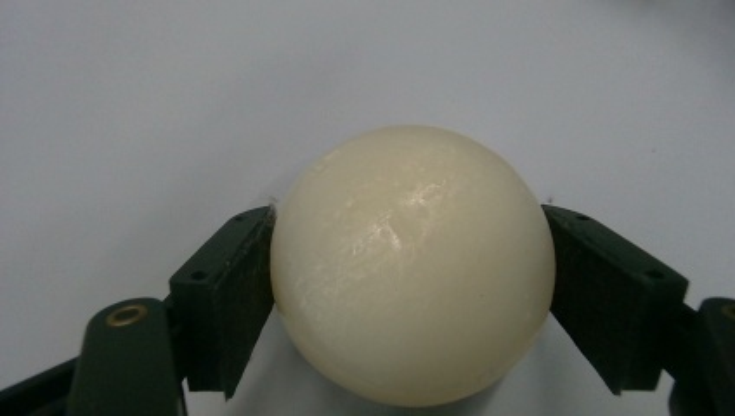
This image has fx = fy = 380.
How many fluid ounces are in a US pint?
16 fluid ounces
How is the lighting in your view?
It's rather dim and soft, with a faint shine on the object in the middle.
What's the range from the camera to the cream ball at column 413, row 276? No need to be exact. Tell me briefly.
Depth: 70 mm.
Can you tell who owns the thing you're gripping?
No, I can't tell from the photo.
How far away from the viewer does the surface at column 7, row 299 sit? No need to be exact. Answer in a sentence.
It's roughly 112 mm from the lens.
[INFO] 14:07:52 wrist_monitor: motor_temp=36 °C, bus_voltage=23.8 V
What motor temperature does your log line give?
36 °C
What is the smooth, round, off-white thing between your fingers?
It looks like a cream-colored ball with a slightly scuffed surface.
